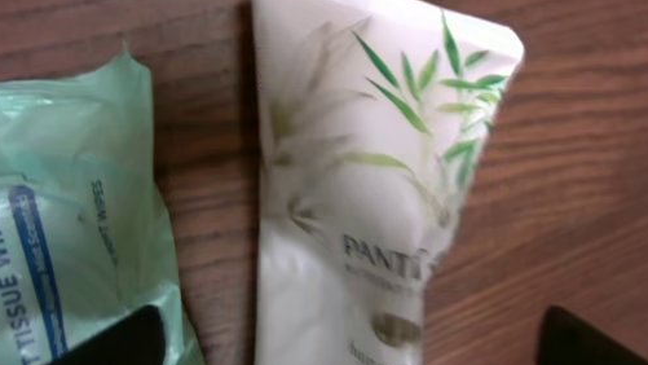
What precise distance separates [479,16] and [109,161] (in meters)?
0.126

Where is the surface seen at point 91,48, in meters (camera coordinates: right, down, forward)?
(-0.063, -0.036, 0.117)

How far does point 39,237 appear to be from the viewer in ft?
0.334

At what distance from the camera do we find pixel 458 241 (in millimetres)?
159

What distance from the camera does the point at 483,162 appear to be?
6.12 inches

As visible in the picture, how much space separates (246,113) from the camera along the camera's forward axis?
0.130 m

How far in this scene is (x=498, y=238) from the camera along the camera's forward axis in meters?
0.164

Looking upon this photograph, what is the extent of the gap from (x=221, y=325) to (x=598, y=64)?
0.568ft

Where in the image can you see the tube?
(357,193)

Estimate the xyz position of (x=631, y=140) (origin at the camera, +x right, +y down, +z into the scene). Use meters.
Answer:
(0.133, -0.018, 0.173)

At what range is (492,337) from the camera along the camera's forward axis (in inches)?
6.78

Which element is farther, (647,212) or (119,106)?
(647,212)

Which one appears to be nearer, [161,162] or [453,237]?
[161,162]

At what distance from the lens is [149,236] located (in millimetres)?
124

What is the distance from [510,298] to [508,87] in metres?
0.086

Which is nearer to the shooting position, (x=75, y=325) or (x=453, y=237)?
(x=75, y=325)

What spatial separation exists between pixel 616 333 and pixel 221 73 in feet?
0.691

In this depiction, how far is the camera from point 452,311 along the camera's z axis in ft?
0.539
